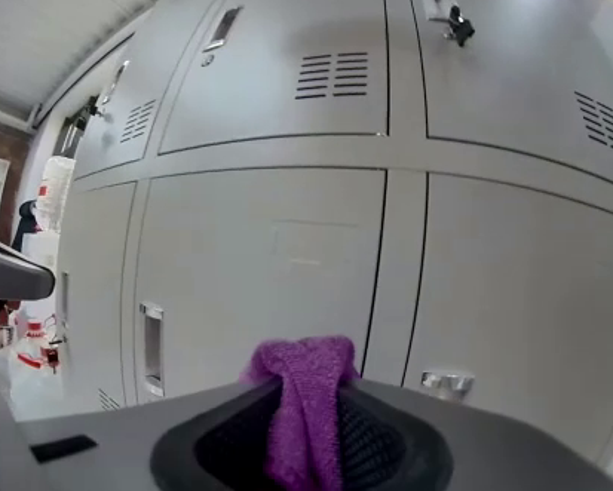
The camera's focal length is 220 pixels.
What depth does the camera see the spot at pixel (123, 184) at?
25.2cm
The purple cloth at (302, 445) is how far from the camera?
6.9cm
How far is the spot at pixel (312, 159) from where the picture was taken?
17.9cm
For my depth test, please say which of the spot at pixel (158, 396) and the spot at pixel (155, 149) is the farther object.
The spot at pixel (155, 149)
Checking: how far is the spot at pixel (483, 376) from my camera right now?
12.3cm
